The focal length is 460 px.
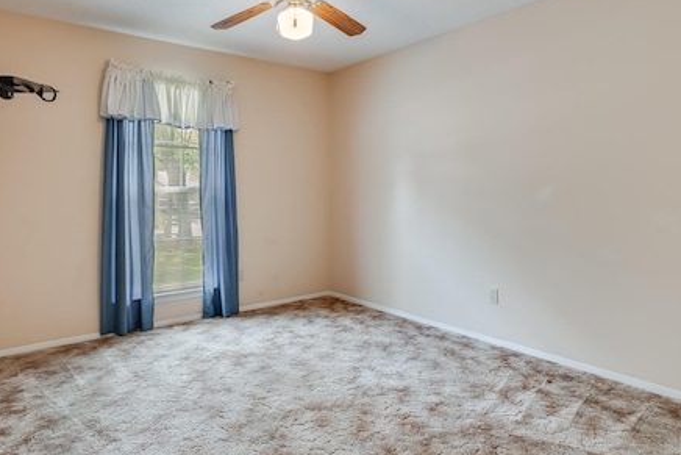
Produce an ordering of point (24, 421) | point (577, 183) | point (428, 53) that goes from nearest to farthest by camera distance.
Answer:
point (24, 421) < point (577, 183) < point (428, 53)

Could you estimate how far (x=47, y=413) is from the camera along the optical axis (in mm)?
2585

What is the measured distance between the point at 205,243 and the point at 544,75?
127 inches

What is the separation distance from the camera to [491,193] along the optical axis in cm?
373

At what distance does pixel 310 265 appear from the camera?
17.3ft

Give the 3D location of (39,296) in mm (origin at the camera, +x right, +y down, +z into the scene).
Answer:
(-2368, 534, 3587)

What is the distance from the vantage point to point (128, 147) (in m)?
3.86

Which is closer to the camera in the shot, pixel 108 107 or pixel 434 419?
pixel 434 419

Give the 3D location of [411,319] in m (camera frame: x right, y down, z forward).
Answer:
(0.66, 0.85, 4.45)

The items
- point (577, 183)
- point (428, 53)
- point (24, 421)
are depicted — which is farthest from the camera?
point (428, 53)

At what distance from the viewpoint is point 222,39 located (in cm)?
403

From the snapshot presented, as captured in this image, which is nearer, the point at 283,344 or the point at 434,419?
the point at 434,419

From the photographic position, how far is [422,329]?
417 centimetres

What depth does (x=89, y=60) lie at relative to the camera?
3.67 meters

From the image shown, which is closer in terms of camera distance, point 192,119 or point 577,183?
point 577,183

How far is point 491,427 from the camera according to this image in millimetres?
2521

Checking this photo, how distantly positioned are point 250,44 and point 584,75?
2795 millimetres

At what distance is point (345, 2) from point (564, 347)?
2.90 meters

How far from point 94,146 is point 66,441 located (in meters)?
2.37

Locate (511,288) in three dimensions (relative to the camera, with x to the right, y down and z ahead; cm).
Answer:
(130, 45, 364)

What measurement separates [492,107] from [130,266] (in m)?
3.29

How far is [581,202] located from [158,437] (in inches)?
116

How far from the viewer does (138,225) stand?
3.92m
